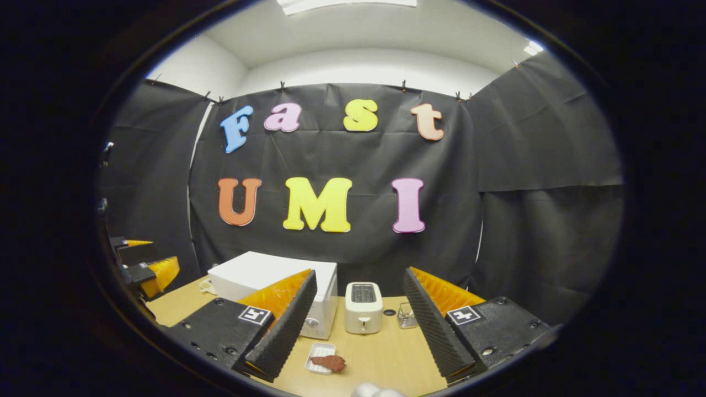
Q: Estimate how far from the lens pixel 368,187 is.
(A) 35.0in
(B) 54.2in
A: (A) 35.0in
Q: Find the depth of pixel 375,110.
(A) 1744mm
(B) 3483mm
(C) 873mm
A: (C) 873mm
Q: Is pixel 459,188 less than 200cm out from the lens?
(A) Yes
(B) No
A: (A) Yes
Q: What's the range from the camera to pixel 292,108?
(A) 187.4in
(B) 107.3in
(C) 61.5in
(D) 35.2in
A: (D) 35.2in
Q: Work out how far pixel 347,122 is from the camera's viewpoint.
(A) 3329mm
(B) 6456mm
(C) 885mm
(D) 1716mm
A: (C) 885mm
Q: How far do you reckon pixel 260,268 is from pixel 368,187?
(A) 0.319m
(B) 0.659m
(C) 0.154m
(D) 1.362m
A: (B) 0.659m
